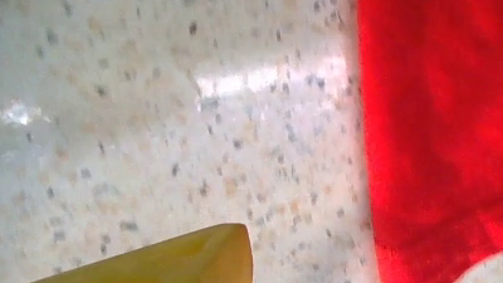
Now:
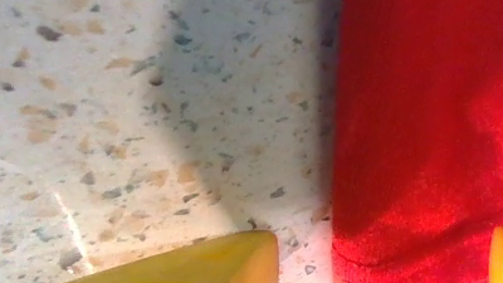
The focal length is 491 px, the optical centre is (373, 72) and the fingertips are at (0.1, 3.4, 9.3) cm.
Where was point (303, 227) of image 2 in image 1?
[357, 231]
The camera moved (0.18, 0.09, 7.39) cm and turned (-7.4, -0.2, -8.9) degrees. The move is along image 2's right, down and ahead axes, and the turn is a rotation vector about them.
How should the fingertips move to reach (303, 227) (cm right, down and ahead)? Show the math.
Match in image 1: (357, 231)
Lens distortion: small
With the camera's turn undone = (357, 231) rotated by (7.4, 0.2, 8.9) degrees = (340, 160)
Shift in y = 160 - 227 = -67 px
Pixels from centre = 160 - 72 = 88 px
Depth = (focal length * move down - pixels from centre * move ahead) / shift = (491 * 0.09 - 88 * 7.39) / (-67) = (44.19 - 650.32) / (-67) = -606.13 / (-67) = 9.0 cm
Right of the camera = (x - centre x) * depth / focal length = (303 - 373) * 9.0 / 491 = -1.3 cm
Down from the camera = (y - centre y) * depth / focal length = (227 - 72) * 9.0 / 491 = 2.8 cm
From the fingertips = (right, down, depth) - fingertips = (-1.3, 2.8, 9.0) - (0.1, 3.4, 9.3) = (-1.4, -0.6, -0.3) cm
Is that point where the fingertips would close? yes
